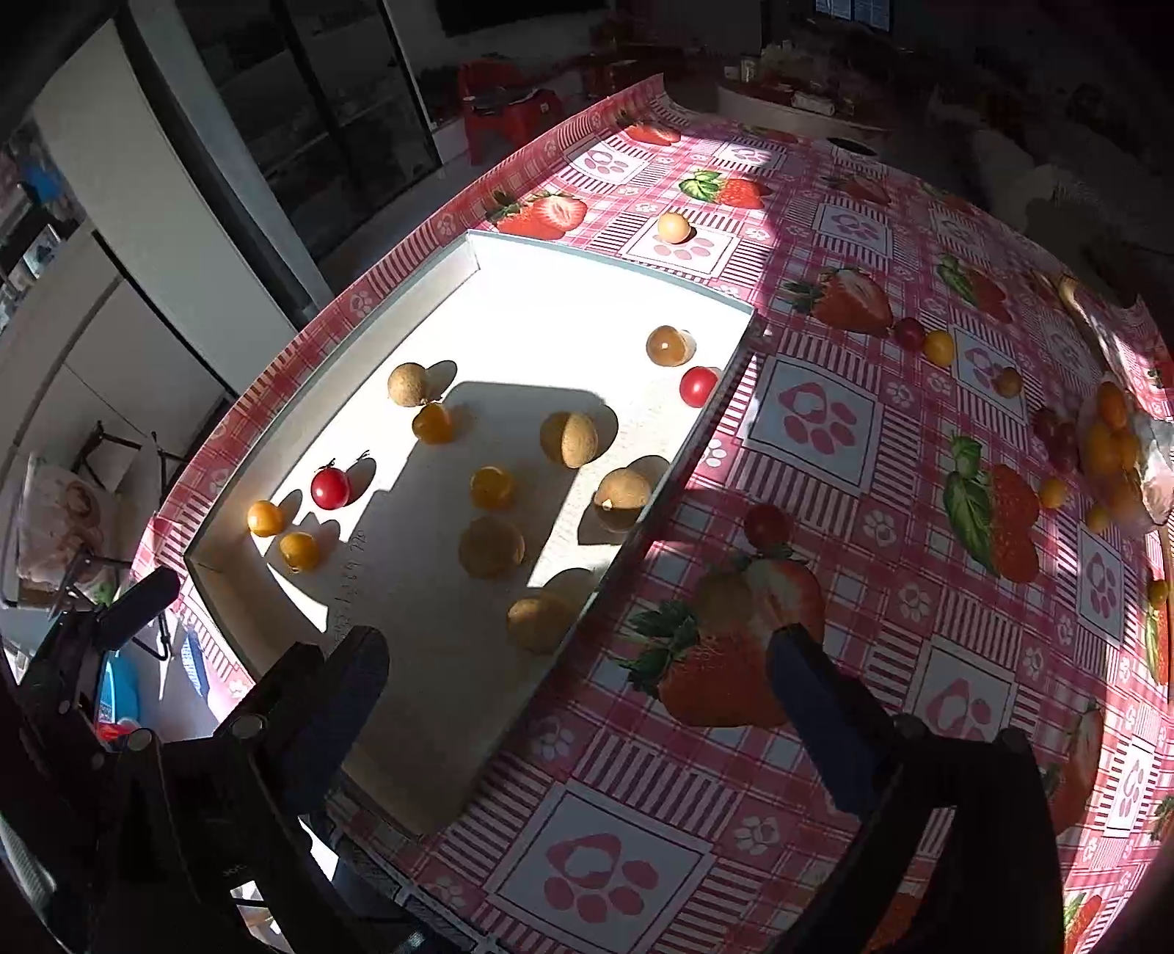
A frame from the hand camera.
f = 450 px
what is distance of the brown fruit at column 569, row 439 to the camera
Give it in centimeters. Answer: ~20.0 centimeters.
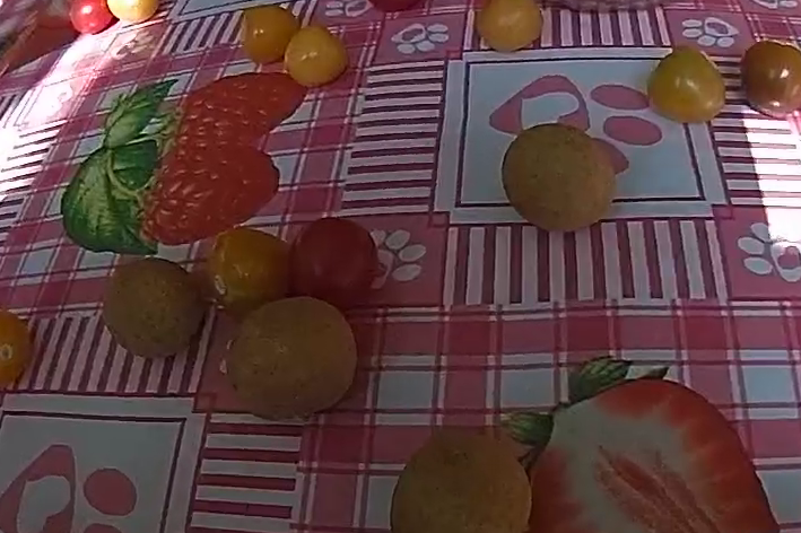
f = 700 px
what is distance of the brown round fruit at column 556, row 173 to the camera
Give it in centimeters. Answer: ~15.5 centimeters.
